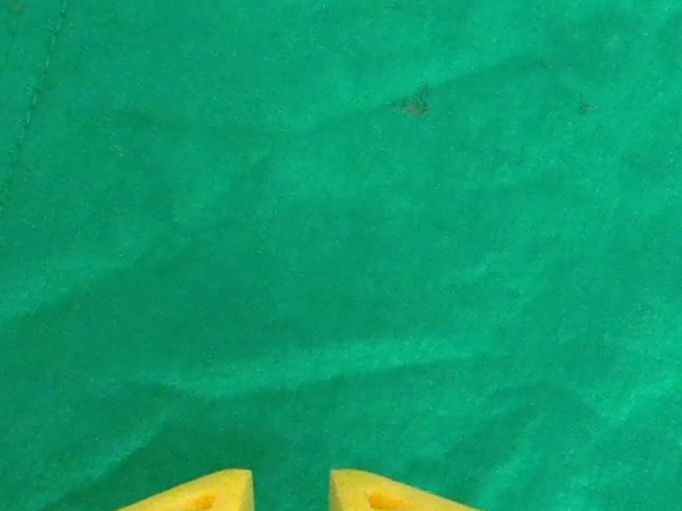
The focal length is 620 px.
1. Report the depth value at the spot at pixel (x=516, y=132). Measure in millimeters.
That's 116 mm.
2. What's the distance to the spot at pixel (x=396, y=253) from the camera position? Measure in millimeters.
Depth: 110 mm.
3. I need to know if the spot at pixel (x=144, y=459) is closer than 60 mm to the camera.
no
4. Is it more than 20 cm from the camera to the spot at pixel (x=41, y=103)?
no
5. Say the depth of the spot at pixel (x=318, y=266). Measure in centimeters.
Roughly 10.6 cm.
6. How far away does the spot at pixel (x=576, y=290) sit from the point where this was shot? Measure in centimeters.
About 12.1 cm.
